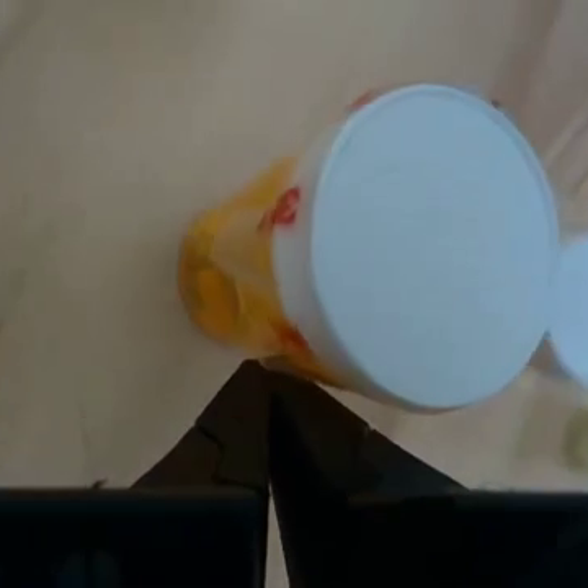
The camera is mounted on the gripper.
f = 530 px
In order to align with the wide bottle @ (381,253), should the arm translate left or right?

right

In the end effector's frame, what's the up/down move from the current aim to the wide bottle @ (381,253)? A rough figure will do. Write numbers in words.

up thirty-eight millimetres

